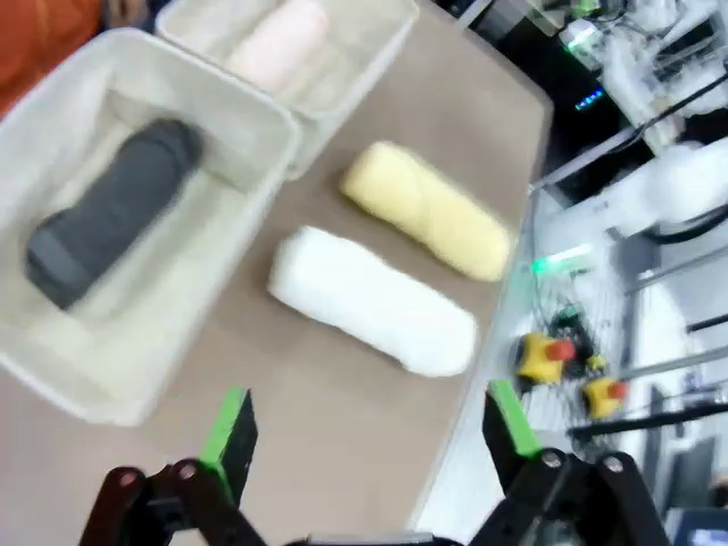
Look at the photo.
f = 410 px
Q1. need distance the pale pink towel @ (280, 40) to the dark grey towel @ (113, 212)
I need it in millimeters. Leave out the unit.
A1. 284

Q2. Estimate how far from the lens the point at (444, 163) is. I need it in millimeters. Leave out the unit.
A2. 584

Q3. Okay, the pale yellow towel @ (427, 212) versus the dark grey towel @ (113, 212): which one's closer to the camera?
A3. dark grey towel

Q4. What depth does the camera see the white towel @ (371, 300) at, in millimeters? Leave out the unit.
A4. 383

